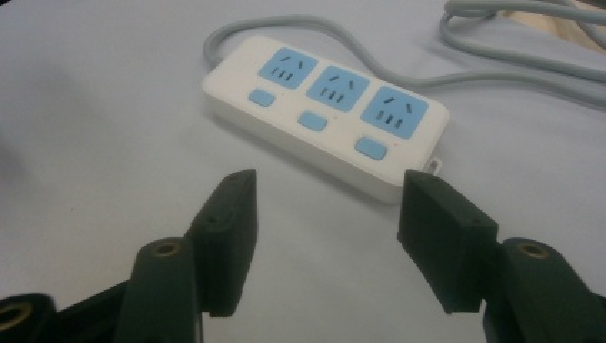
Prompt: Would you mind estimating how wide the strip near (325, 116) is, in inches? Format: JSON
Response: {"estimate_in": 2.9}

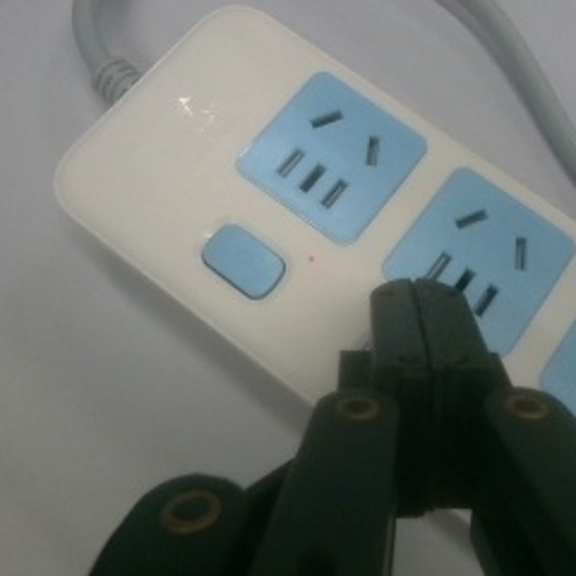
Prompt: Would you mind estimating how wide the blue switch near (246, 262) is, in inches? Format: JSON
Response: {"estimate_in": 0.4}

